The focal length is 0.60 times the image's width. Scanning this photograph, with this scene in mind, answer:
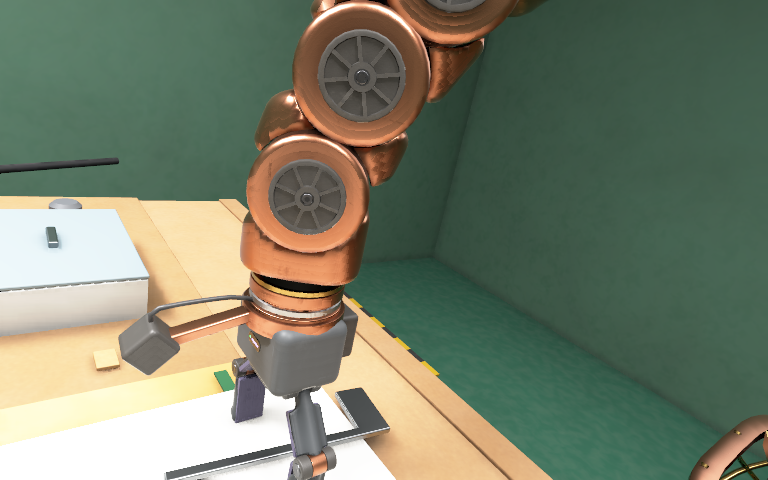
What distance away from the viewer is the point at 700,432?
1.814 meters

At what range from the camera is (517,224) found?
254.2 cm

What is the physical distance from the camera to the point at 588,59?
219.1cm

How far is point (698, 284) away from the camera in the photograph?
6.149 feet

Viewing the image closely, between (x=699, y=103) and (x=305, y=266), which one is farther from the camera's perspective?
(x=699, y=103)

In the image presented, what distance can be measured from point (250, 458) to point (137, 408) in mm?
118

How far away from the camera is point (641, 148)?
6.636 ft

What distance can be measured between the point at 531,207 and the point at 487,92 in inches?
28.28

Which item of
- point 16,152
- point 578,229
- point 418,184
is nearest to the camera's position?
point 16,152

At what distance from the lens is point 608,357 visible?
2177 millimetres

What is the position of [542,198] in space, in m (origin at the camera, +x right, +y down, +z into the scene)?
(0.814, -0.213, 2.414)

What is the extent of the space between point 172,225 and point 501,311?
6.547ft

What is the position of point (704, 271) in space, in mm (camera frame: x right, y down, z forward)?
(1265, 124, 1856)

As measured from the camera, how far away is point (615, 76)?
2.096m

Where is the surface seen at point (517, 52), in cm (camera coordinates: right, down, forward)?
(70.8, -99.5, 249.5)

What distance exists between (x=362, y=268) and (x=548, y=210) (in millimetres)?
1044

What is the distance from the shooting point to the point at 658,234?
1984 millimetres

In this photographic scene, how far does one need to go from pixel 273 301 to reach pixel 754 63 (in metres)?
2.107

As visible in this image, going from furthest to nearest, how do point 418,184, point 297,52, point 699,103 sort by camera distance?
1. point 418,184
2. point 699,103
3. point 297,52

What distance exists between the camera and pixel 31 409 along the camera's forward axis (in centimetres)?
37.6

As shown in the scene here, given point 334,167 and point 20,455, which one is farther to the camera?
point 20,455

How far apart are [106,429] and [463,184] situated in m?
2.613

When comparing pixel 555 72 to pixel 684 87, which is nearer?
pixel 684 87
